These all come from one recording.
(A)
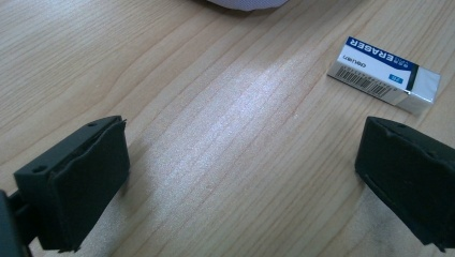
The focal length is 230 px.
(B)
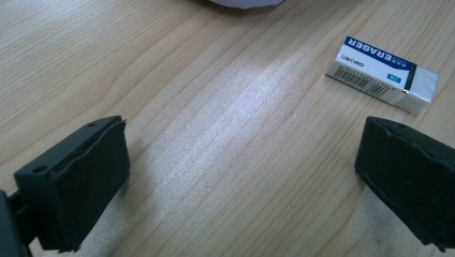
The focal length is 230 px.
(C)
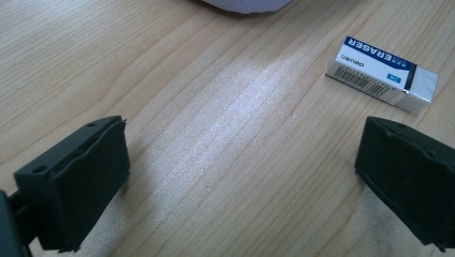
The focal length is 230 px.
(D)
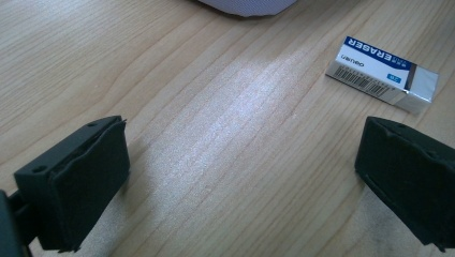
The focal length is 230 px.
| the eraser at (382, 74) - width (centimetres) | 2.0 |
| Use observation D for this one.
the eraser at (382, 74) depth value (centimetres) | 10.1 |
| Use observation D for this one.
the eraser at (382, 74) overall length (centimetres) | 4.3 |
